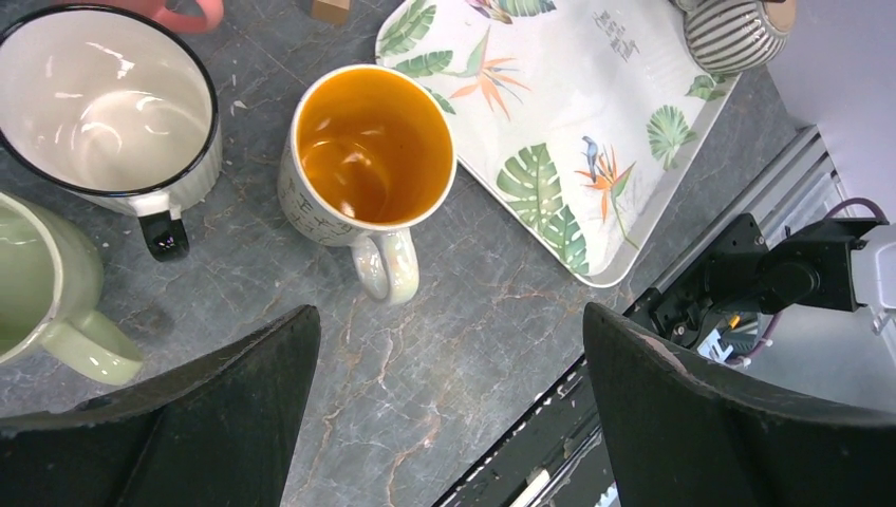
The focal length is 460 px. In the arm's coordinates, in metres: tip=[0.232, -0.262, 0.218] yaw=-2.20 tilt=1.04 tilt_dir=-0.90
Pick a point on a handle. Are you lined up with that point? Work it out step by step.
Handle: at (88, 343)
Where the gripper would land if lowered straight down: (336, 306)
Error right in the picture ~ -0.129 m
Error up in the picture ~ -0.016 m
Picture right, in the arm's axes = (cos(yaw), sin(yaw)) = (cos(-2.20), sin(-2.20)) = (-0.589, -0.808)
Picture up, in the arm's axes = (-sin(yaw), cos(yaw)) = (0.808, -0.589)
Move = error right * picture right + error up * picture up = -0.129 * (-0.589, -0.808) + (-0.016) * (0.808, -0.589) = (0.063, 0.114) m
Target = tip + move = (0.232, -0.262) + (0.063, 0.114) = (0.295, -0.148) m
Length of the move = sqrt(0.063**2 + 0.114**2) = 0.130 m
Lined up (within 0.02 m)? 0.130 >= 0.02, so no
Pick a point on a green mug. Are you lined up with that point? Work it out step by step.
Green mug: at (63, 277)
Where the gripper would land if lowered straight down: (336, 306)
Error right in the picture ~ -0.137 m
Error up in the picture ~ 0.015 m
Picture right, in the arm's axes = (cos(yaw), sin(yaw)) = (cos(-2.20), sin(-2.20)) = (-0.589, -0.808)
Picture up, in the arm's axes = (-sin(yaw), cos(yaw)) = (0.808, -0.589)
Move = error right * picture right + error up * picture up = -0.137 * (-0.589, -0.808) + 0.015 * (0.808, -0.589) = (0.093, 0.102) m
Target = tip + move = (0.232, -0.262) + (0.093, 0.102) = (0.325, -0.160) m
Length of the move = sqrt(0.093**2 + 0.102**2) = 0.138 m
Lined up (within 0.02 m)? 0.138 >= 0.02, so no
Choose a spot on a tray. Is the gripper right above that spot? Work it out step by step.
Tray: at (574, 92)
Where the gripper would land if lowered straight down: (336, 306)
Error right in the picture ~ 0.215 m
Error up in the picture ~ 0.200 m
Picture right, in the arm's axes = (cos(yaw), sin(yaw)) = (cos(-2.20), sin(-2.20)) = (-0.589, -0.808)
Picture up, in the arm's axes = (-sin(yaw), cos(yaw)) = (0.808, -0.589)
Move = error right * picture right + error up * picture up = 0.215 * (-0.589, -0.808) + 0.200 * (0.808, -0.589) = (0.035, -0.292) m
Target = tip + move = (0.232, -0.262) + (0.035, -0.292) = (0.267, -0.554) m
Length of the move = sqrt(0.035**2 + (-0.292)**2) = 0.294 m
Lined up (within 0.02 m)? 0.294 >= 0.02, so no
